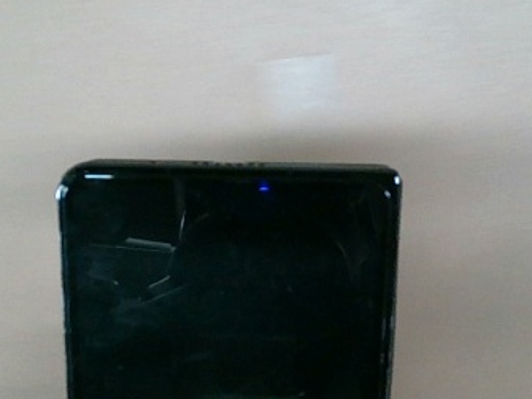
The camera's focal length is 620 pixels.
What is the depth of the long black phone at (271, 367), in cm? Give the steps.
Actual size ≈ 6.8 cm
Edge pixels: (67, 367), (389, 367)
Apparent size = 389 − 67 = 322 px
Depth = focal length × actual size ÷ apparent size = 620 × 6.8 ÷ 322 = 13.1 cm
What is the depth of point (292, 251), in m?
0.126
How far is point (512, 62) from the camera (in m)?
0.220
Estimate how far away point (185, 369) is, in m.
0.130
